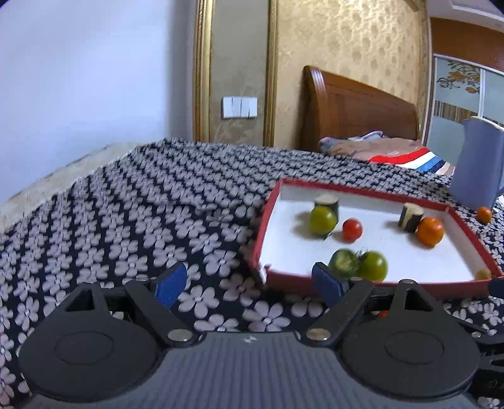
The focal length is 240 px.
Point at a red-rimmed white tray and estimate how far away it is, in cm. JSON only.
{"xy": [286, 252], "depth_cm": 25.6}
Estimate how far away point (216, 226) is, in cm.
30.0
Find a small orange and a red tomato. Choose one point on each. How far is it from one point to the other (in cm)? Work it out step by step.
Small orange: at (429, 232), depth ≈ 25.5 cm
Red tomato: at (352, 227), depth ≈ 26.3 cm
Offset in the image plane ≈ 12.5 cm
Depth offset = 26.3 − 25.5 = 0.8 cm
Distance = √(offset in the image plane² + depth offset²) = √(12.5² + 0.8²) = 12.5 cm
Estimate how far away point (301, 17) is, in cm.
96.1
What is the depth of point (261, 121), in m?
1.075
